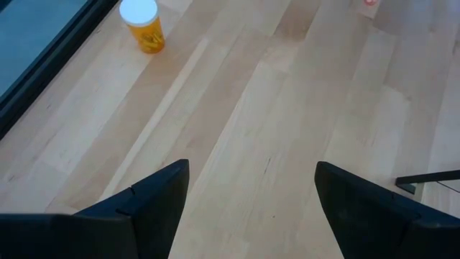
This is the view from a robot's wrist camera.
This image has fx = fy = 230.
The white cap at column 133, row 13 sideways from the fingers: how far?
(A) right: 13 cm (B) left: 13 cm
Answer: B
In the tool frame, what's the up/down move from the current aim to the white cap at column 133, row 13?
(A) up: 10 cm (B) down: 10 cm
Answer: A
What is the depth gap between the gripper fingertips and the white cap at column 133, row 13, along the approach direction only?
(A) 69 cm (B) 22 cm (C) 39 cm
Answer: B
